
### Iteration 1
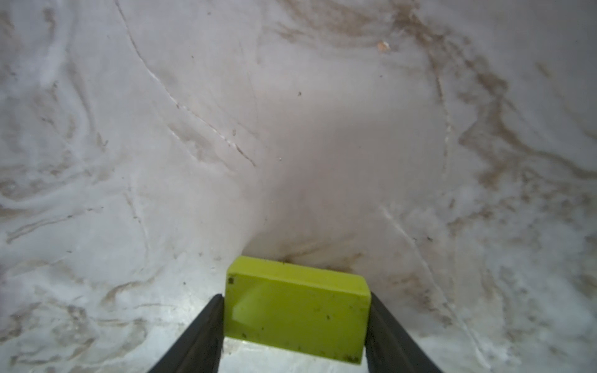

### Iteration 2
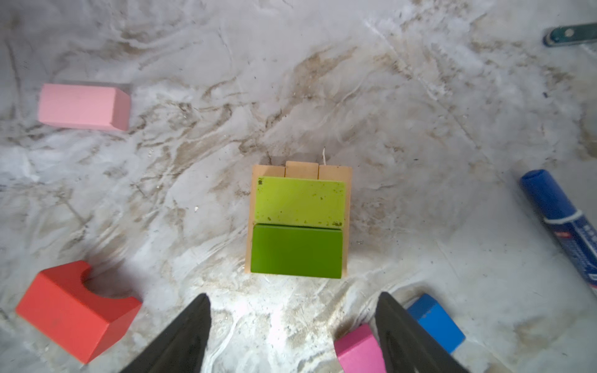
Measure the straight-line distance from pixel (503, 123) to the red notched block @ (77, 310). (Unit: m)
0.34 metres

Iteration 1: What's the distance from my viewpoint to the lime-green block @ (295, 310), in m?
Close to 0.09 metres.

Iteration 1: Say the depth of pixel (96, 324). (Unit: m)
Around 0.11 metres.

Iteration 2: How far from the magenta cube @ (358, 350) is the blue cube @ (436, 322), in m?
Straight line: 0.06 metres.

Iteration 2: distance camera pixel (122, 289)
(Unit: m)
Depth: 0.17 metres.

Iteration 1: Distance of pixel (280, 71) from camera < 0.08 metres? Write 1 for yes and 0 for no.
0

